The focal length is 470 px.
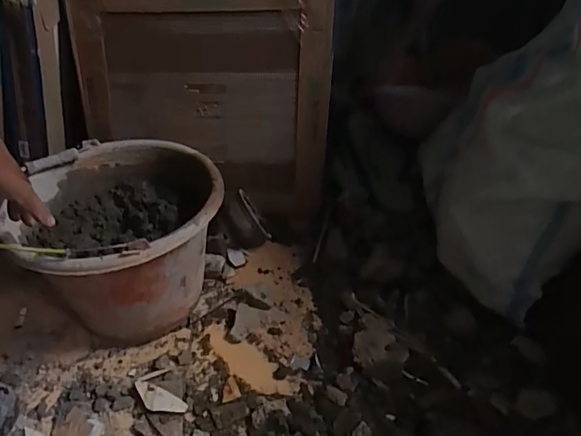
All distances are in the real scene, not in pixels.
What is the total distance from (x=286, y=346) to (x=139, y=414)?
8.63 inches

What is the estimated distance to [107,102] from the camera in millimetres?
835

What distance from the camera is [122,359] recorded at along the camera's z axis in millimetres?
654

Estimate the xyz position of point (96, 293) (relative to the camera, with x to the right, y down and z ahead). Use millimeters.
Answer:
(-234, 92, 557)

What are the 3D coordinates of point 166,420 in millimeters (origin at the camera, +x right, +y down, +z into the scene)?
(-157, 255, 582)

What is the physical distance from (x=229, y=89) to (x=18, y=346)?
516 millimetres

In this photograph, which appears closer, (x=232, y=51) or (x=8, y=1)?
(x=8, y=1)

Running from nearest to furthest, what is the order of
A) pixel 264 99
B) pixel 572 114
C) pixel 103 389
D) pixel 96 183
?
pixel 572 114 → pixel 103 389 → pixel 96 183 → pixel 264 99

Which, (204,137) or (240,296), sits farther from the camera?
(204,137)

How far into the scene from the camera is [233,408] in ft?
1.98

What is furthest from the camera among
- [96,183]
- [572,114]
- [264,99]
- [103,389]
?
[264,99]

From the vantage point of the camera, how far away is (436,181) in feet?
2.66

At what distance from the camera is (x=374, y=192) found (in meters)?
0.93

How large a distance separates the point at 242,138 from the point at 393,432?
1.682 ft

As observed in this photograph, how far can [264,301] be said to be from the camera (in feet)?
2.38

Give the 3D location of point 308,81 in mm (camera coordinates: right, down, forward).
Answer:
(28, -216, 763)

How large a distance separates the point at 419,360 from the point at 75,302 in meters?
0.47

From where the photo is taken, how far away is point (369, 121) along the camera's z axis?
0.94 meters

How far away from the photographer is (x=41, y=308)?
72.9 centimetres

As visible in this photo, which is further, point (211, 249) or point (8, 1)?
point (211, 249)

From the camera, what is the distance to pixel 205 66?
0.80 m

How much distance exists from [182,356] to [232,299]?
0.391 feet

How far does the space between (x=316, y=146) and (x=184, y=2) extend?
1.013 feet
